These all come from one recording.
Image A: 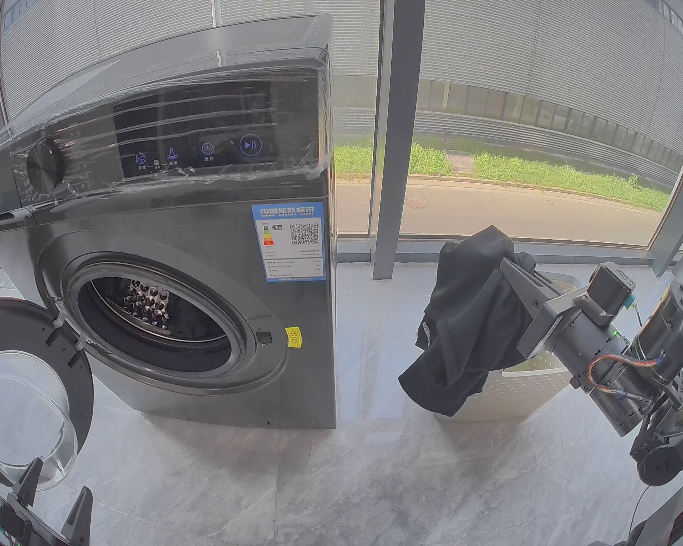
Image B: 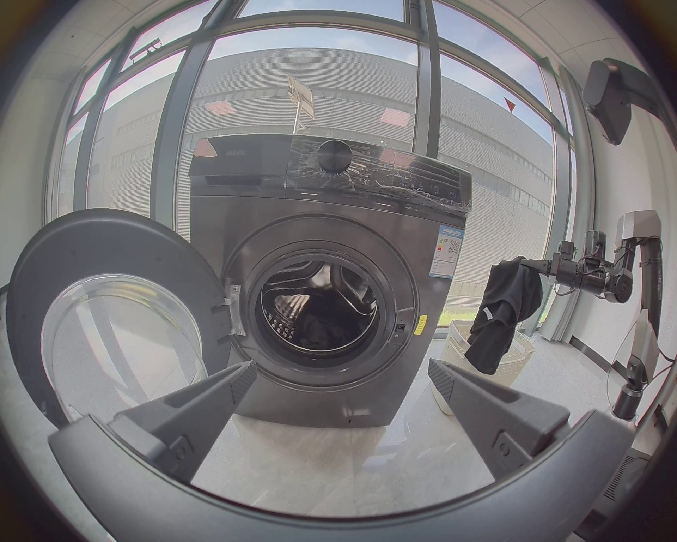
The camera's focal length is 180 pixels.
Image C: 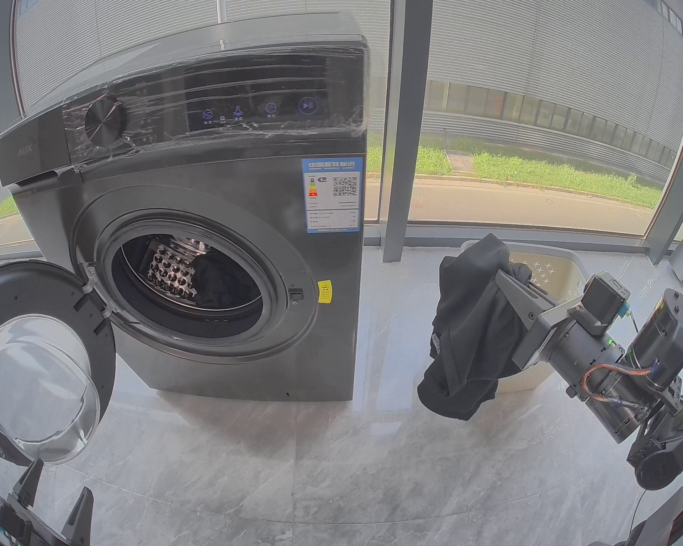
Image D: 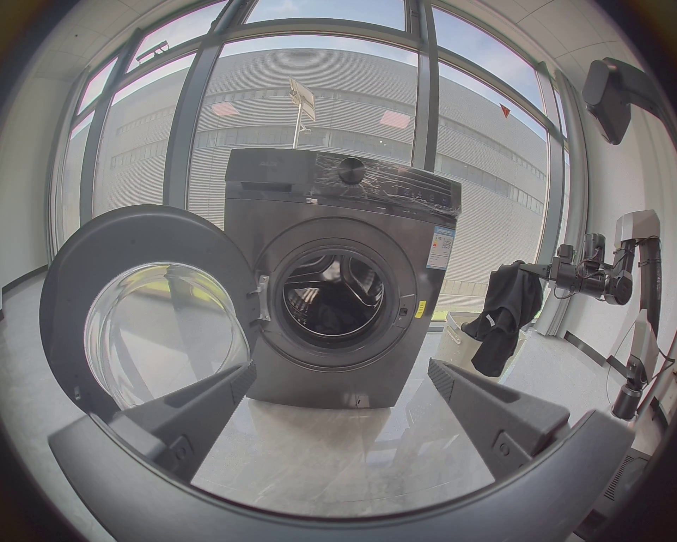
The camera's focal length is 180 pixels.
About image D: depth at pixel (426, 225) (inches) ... 16.5
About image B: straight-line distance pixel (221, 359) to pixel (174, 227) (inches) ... 43.5
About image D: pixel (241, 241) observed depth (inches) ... 16.3
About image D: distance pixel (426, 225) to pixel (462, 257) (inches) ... 37.0
